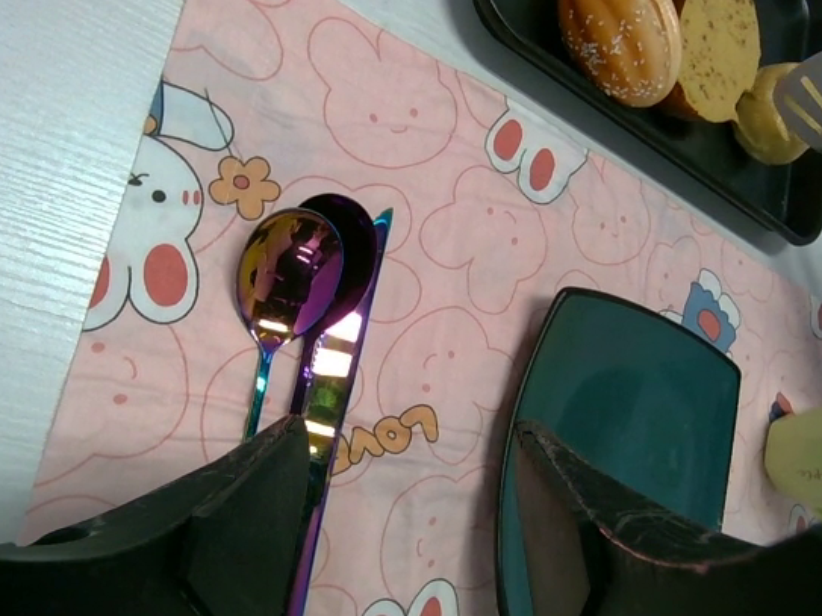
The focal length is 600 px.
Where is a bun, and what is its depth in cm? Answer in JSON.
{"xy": [766, 120], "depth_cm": 40.1}
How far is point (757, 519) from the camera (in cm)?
43.2
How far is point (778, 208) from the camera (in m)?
0.453
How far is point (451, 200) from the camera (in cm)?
28.6
